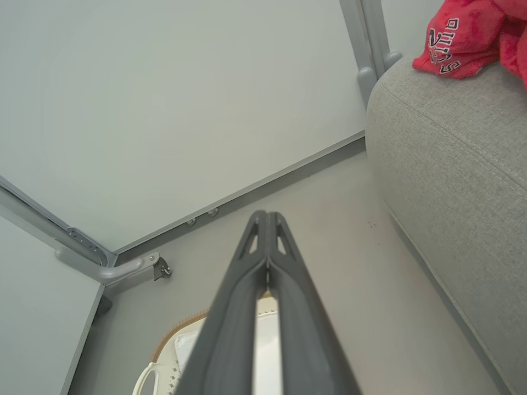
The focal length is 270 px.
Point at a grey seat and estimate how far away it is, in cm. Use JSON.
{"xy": [491, 165], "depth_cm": 22.4}
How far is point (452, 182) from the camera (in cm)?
26.2
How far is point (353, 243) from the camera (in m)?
0.649
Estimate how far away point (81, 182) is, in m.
0.806
